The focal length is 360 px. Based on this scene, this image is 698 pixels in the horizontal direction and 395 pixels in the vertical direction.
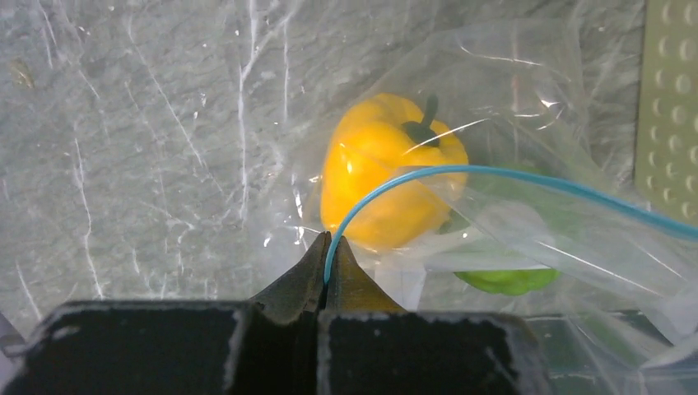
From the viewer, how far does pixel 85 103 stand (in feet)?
0.800

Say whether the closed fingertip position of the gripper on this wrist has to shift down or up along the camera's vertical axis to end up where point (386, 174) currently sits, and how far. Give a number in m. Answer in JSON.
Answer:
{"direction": "up", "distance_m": 0.030}

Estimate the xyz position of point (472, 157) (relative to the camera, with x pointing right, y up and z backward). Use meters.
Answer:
(0.078, 0.026, -0.222)

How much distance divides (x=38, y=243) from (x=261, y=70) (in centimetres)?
27.0

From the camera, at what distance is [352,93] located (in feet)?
0.718

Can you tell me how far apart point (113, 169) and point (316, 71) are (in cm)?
17.5

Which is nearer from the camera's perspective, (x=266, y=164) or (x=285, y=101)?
(x=285, y=101)

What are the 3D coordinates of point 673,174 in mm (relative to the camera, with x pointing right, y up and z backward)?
(167, 13, -180)

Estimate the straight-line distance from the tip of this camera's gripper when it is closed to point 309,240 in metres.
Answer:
0.129

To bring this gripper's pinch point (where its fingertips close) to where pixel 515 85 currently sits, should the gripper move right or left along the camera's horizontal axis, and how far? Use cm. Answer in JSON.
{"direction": "right", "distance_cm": 10.3}

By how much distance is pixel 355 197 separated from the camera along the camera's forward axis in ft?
0.575

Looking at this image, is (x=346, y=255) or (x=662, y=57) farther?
(x=662, y=57)

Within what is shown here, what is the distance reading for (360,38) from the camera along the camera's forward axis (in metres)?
0.204

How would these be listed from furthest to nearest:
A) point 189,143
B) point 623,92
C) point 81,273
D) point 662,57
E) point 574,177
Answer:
point 81,273 > point 189,143 > point 574,177 > point 623,92 > point 662,57

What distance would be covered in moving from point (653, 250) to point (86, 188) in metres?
0.418

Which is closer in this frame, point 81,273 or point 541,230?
point 541,230

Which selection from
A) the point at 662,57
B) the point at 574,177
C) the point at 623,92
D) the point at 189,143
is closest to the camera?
the point at 662,57

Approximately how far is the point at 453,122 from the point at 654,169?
11.2 cm

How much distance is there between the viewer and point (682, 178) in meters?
0.171

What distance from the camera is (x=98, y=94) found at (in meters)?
0.240

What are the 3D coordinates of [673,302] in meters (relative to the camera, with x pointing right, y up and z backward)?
(0.233, -0.074, -0.252)

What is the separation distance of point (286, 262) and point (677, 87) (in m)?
0.259

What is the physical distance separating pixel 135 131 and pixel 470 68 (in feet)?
0.745

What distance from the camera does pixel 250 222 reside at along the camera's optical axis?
274mm

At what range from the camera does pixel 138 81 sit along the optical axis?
0.232 meters

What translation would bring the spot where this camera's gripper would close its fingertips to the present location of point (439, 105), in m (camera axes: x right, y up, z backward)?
(0.061, 0.074, -0.064)

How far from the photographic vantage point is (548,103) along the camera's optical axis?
0.674ft
